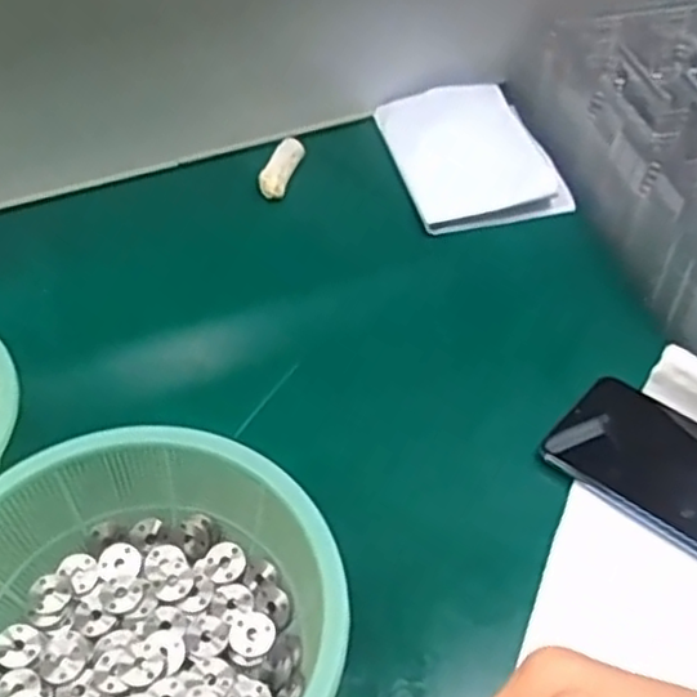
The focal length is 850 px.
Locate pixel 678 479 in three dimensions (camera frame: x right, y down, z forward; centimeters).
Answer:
(17.0, 6.9, 44.9)

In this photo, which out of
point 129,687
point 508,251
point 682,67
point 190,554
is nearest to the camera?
point 129,687

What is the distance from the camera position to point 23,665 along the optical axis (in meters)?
0.379

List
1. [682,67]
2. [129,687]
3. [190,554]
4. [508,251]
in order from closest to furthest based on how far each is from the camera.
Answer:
[129,687], [190,554], [508,251], [682,67]

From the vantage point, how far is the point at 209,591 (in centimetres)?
40.5

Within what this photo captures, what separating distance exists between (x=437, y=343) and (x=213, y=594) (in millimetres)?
220

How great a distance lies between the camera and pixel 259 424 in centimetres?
48.6

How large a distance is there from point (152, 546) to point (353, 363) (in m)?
0.172

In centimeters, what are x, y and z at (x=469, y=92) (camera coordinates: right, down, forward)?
(9.7, -20.8, 71.1)

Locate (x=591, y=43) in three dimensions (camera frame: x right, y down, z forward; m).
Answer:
(0.184, -0.231, 0.672)

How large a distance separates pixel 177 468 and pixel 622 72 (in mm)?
459

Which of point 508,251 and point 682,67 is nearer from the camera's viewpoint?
point 508,251

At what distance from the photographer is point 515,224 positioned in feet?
1.984

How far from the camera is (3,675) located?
1.230 ft

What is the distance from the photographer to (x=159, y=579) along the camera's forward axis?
1.348 ft

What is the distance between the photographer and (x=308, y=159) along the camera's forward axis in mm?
661

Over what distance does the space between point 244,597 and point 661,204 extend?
35.9 centimetres

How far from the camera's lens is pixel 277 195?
0.637m

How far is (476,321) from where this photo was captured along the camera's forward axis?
55.6cm

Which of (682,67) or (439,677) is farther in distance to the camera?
(682,67)

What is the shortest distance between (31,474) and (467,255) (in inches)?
12.71

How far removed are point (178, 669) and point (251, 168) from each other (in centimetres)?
39.2

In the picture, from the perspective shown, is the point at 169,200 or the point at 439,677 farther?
the point at 169,200
